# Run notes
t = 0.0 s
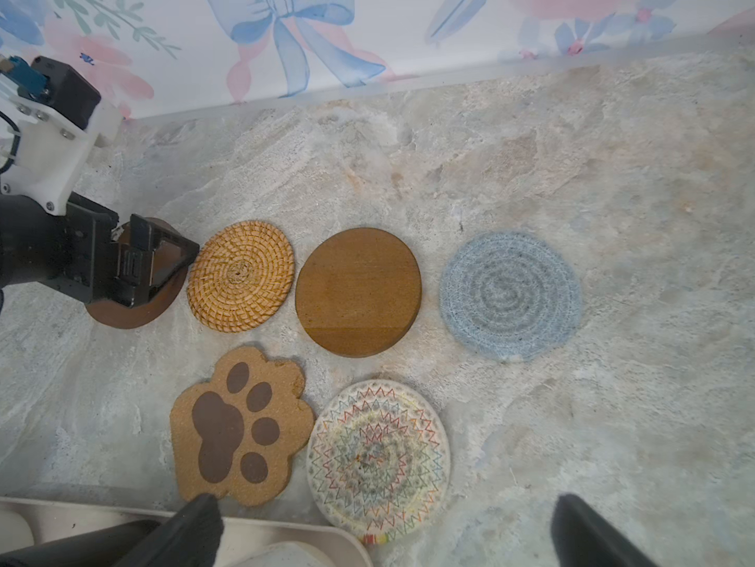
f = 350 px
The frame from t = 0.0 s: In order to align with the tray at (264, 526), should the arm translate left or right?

left

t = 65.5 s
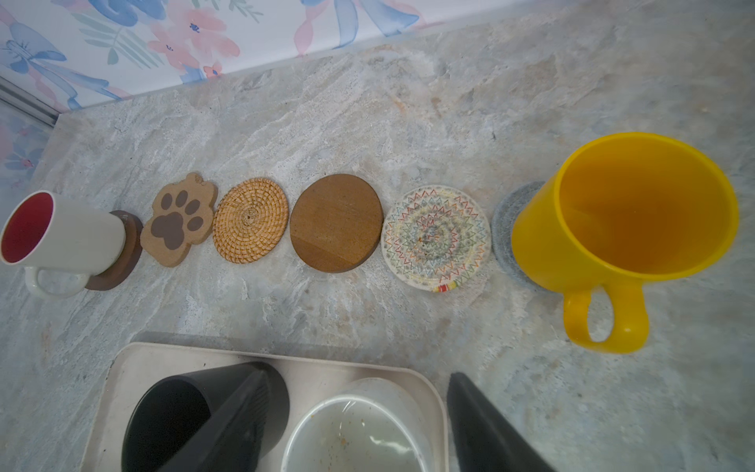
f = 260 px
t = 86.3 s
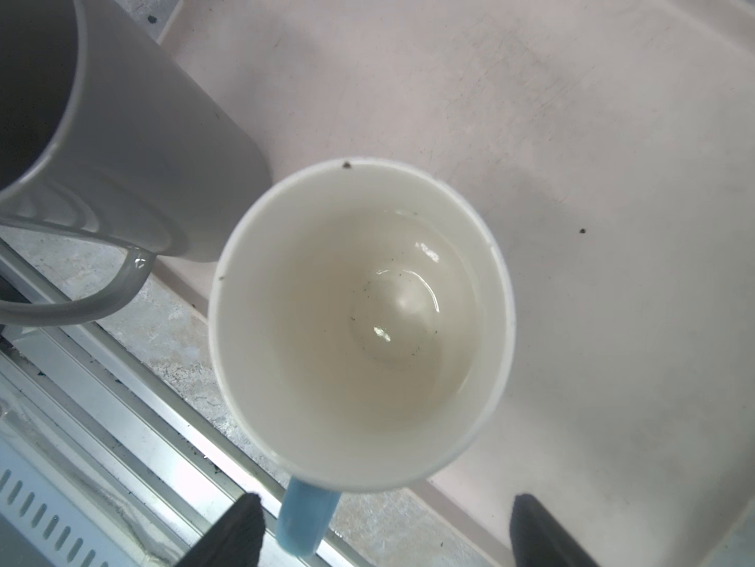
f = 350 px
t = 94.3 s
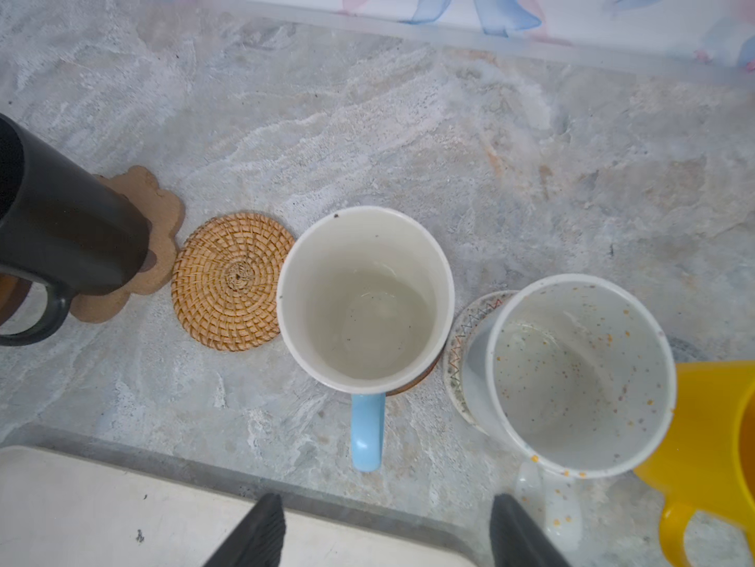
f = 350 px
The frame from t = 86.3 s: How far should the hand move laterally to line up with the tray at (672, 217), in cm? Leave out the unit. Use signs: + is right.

14.6

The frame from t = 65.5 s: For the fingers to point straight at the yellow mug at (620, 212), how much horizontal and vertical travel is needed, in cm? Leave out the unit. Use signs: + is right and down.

(20.6, -1.1)

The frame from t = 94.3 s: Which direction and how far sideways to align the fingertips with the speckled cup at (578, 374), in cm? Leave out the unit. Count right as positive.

13.6

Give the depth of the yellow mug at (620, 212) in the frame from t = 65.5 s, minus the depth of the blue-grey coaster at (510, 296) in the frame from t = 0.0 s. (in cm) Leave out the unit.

-7.2

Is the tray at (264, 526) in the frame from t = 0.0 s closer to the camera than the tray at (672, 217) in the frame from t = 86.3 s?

no

